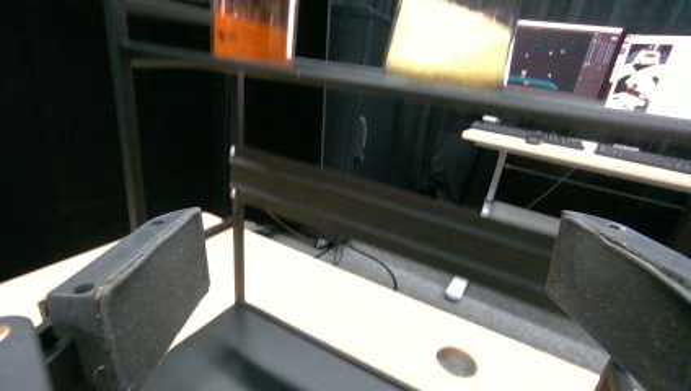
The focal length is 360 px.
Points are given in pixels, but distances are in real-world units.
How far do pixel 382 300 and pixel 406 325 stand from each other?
0.150 ft

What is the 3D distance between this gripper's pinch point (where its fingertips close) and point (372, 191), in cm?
14.8

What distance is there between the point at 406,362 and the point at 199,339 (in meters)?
0.204

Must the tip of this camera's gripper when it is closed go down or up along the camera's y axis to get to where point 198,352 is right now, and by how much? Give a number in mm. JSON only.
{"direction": "down", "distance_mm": 141}

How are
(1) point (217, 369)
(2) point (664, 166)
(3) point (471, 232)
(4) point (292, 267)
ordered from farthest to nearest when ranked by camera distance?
1. (2) point (664, 166)
2. (4) point (292, 267)
3. (1) point (217, 369)
4. (3) point (471, 232)

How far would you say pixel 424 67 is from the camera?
178 millimetres

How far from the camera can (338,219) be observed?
27.7cm

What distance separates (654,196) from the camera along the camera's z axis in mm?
1311

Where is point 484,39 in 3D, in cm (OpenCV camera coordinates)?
(6.8, -7.5, 17.1)

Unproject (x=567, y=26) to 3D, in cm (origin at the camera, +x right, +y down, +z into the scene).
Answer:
(89.6, -67.7, 141.3)

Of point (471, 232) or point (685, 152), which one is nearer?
point (471, 232)

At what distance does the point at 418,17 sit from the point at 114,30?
8.51 inches

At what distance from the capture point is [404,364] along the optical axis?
34.9 cm

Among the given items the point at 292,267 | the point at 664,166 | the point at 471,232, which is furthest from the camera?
the point at 664,166

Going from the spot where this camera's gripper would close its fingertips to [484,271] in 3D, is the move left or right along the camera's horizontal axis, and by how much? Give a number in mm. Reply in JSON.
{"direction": "right", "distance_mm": 81}

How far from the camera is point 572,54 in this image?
142.3 cm

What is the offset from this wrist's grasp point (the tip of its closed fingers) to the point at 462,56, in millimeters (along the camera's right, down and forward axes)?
(48, -75, 61)

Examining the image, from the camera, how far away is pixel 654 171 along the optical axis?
1.118 meters

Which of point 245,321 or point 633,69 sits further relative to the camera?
point 633,69

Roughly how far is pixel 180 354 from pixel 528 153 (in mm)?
1238

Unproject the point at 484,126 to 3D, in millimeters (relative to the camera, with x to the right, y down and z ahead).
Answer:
(584, -288, 1478)

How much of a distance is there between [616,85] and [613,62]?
0.309 ft

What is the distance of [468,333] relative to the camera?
15.82 inches

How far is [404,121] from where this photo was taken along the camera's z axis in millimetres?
1993

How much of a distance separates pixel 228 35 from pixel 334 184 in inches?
4.97

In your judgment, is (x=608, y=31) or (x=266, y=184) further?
(x=608, y=31)

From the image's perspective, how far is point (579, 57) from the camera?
4.646 feet
